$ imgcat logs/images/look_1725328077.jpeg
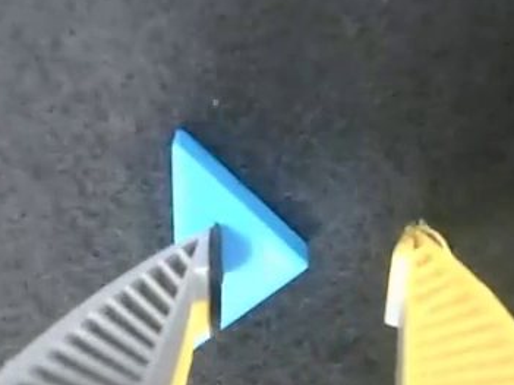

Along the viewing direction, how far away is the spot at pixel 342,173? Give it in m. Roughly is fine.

About 0.12 m

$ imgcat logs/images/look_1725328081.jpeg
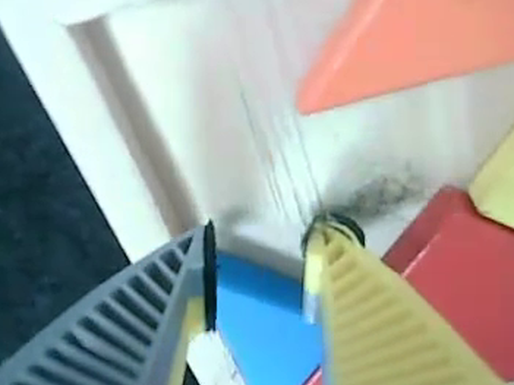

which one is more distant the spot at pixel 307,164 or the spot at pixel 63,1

The spot at pixel 307,164

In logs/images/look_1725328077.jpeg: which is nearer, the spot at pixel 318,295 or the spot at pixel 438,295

The spot at pixel 438,295

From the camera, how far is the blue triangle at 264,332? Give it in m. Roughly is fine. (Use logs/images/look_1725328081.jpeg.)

About 0.13 m

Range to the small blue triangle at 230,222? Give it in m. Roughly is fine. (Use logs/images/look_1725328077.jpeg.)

About 0.12 m

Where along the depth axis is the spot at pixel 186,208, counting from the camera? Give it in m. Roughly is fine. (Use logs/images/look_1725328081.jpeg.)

About 0.12 m

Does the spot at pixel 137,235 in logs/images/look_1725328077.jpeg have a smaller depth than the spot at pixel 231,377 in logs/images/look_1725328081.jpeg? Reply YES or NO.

YES

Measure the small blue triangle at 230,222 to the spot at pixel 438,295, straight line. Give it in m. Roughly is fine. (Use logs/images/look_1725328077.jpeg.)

About 0.04 m

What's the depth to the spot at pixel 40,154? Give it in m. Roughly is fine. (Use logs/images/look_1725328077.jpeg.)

About 0.11 m

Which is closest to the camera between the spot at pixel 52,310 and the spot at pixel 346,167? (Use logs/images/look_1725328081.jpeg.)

The spot at pixel 346,167

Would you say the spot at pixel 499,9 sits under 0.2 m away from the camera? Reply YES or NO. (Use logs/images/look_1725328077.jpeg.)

YES

